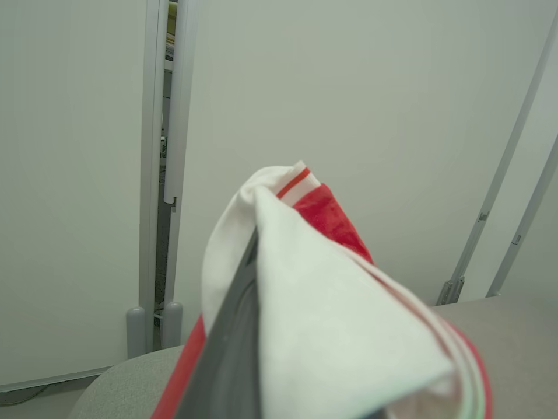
Prompt: What's the camera depth reading for the spot at pixel (x=269, y=152)? A rough figure will do.
Response: 62 cm

Prompt: Who's closer to the camera, the spot at pixel (x=424, y=86) or the spot at pixel (x=188, y=99)?
Response: the spot at pixel (x=188, y=99)

Prompt: Which of these is closer to the viewer: the spot at pixel (x=174, y=155) or the spot at pixel (x=183, y=21)?
Response: the spot at pixel (x=183, y=21)

Prompt: How far are the spot at pixel (x=93, y=279) and the spot at pixel (x=424, y=86) from each other? A rough figure will do.
Response: 89 cm

Prompt: How much distance separates the camera from the spot at pixel (x=507, y=25)? A rough figure will do.
Response: 75 cm

Prompt: what depth is the spot at pixel (x=93, y=279) at
A rough figure will do.
Response: 57 cm

